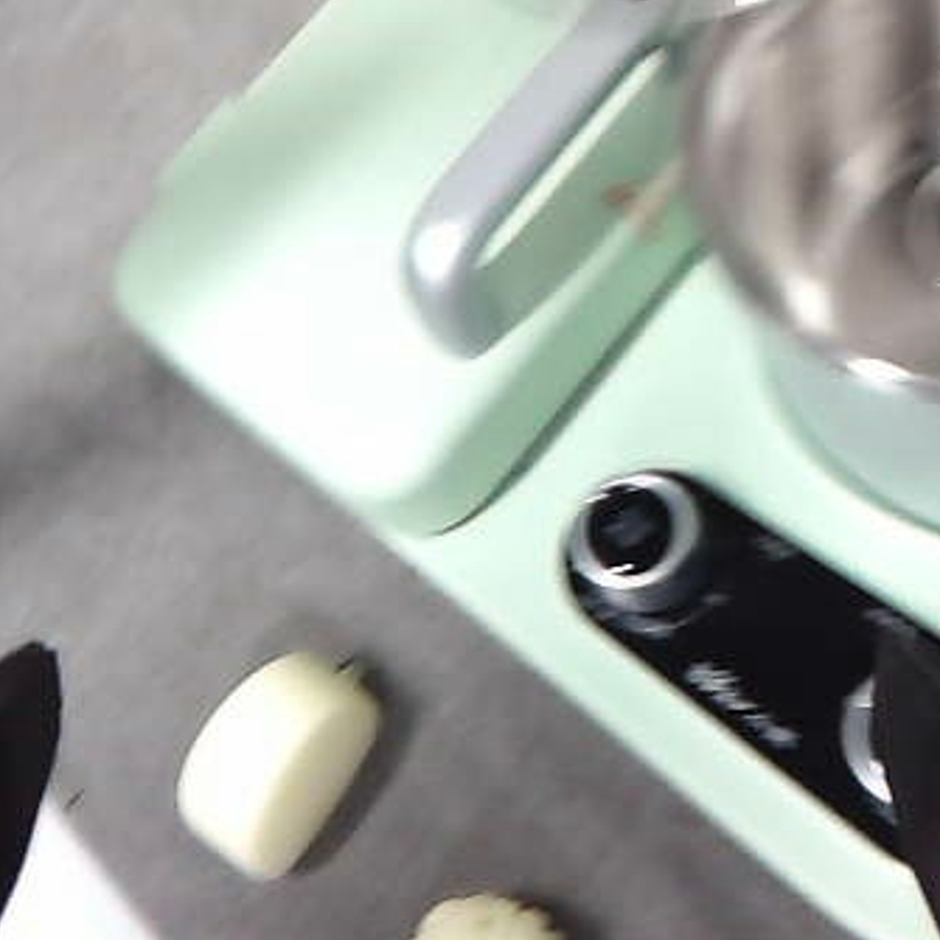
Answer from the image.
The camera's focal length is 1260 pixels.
Input: From the tips of the fingers, how far forward along the approach axis is the knob at x=641, y=556? Reply in plain English.
Output: The forward offset of the knob at x=641, y=556 from the gripper's fingertips along the tool axis is 7.1 inches.
Input: Give the horizontal offset in the image from the fingertips to the knob at x=641, y=556. Reply in plain English.
Output: To be in line with the knob at x=641, y=556, the fingertips should slide 1.7 inches right.
